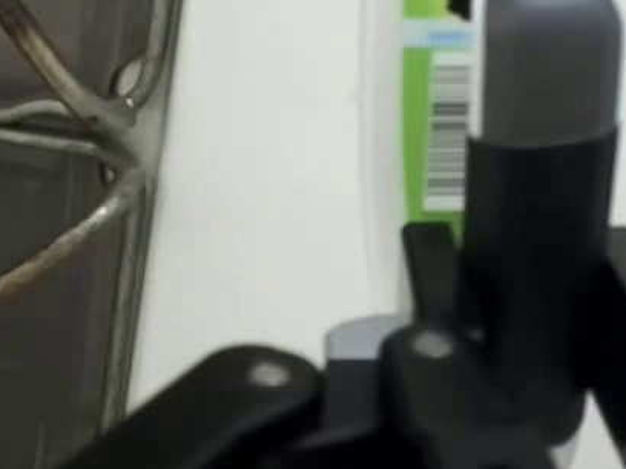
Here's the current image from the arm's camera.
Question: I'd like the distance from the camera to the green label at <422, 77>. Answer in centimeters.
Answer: 18.6 centimeters

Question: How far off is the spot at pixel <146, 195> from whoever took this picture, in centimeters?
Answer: 31.9 centimeters

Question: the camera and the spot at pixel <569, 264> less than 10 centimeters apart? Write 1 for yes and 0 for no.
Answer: 0

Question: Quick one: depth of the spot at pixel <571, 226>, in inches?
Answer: 6.1 inches

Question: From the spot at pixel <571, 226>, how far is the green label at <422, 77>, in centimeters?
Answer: 4.4 centimeters

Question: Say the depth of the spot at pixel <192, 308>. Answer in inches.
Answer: 12.8 inches

